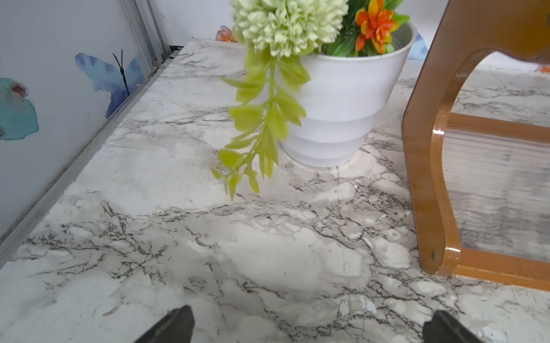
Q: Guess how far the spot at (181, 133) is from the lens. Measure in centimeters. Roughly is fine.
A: 29 centimeters, roughly.
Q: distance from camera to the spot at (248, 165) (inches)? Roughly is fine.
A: It's roughly 6 inches from the lens.
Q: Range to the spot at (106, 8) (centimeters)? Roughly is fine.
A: Roughly 37 centimeters.
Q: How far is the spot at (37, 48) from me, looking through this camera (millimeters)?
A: Depth: 305 millimeters.
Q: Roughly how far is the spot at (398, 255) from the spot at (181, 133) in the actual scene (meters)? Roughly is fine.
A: Just about 0.25 meters.
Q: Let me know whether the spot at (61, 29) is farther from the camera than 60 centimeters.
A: Nope.
